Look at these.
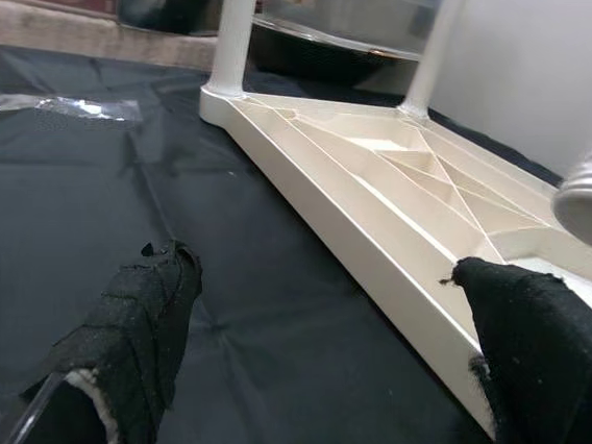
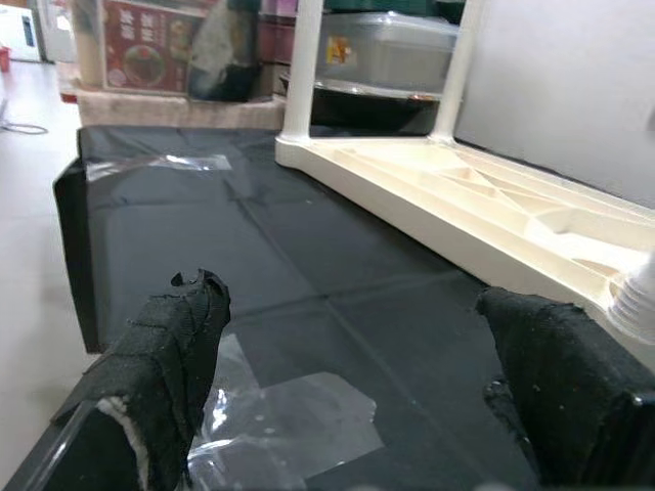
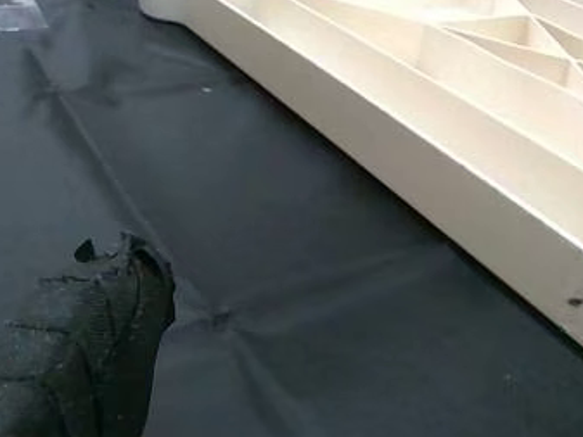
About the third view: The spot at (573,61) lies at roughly 16.2 inches from the camera.
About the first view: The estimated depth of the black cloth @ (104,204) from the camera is 11.9 inches.
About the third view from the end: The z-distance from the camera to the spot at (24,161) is 12.8 inches.
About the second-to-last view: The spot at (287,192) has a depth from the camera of 19.5 inches.
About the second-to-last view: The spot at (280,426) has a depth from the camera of 8.2 inches.
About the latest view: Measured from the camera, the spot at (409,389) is 8.6 inches away.
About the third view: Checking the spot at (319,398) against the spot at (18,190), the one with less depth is the spot at (319,398).
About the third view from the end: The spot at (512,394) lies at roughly 3.1 inches from the camera.
